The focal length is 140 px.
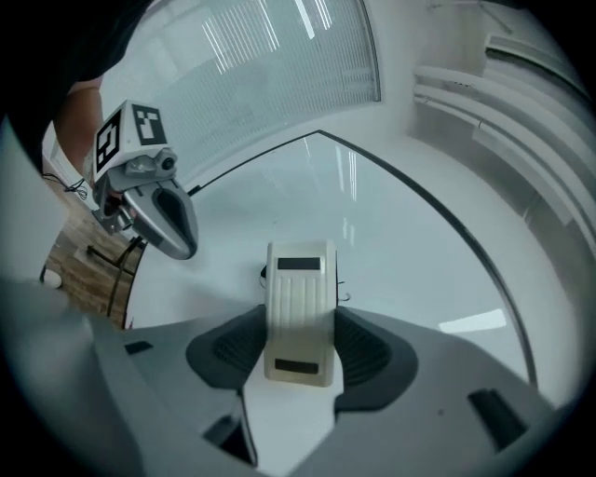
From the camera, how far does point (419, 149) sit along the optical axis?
2.391ft

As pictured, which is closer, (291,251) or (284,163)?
(291,251)

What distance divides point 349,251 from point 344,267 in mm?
27

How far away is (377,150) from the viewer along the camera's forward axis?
82.2 cm

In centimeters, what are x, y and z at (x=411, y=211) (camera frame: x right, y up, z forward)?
(18.6, 4.3, 19.7)

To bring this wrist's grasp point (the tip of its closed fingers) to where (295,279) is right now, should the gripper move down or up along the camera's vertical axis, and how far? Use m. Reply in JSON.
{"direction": "up", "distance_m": 0.023}

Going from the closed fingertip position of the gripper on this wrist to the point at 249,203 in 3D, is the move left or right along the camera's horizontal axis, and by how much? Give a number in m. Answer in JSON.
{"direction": "left", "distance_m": 0.120}

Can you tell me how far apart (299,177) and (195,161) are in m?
0.814

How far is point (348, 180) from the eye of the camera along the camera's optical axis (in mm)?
280

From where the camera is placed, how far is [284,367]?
8.0 centimetres

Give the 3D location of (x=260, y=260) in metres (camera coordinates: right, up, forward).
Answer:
(-0.066, -0.040, 0.230)

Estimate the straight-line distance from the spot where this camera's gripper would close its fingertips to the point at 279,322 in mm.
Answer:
20

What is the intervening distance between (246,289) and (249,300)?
20 millimetres

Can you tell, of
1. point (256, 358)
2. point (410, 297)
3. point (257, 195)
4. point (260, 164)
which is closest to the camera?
point (256, 358)

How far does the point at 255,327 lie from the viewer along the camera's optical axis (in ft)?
0.261

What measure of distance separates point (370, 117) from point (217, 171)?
1102 mm

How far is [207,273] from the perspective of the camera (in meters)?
0.247

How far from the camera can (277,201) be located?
1.003 feet

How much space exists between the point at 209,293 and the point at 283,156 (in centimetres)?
45.7

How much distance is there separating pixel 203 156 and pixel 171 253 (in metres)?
0.893

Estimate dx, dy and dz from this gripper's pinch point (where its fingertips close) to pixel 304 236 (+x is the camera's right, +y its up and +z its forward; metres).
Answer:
(0.014, 0.054, 0.125)

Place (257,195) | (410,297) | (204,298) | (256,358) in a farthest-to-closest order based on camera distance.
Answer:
(257,195)
(204,298)
(410,297)
(256,358)

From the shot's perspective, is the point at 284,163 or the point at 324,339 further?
the point at 284,163

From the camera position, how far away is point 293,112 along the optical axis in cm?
70.3

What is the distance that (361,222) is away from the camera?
214 mm

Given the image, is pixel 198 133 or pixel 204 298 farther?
pixel 198 133

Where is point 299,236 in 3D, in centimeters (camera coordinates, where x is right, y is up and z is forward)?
(-0.1, 0.1, 23.4)
